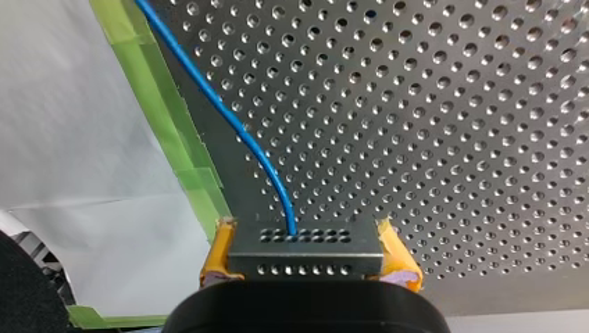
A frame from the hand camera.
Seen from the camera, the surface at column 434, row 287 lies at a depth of 17.3 inches.
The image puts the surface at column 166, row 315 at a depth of 22.6 inches.
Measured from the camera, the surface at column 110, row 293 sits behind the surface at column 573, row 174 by 9.2 inches.
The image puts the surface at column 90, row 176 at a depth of 17.5 inches.
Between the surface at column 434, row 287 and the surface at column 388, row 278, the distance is 14.1 inches.
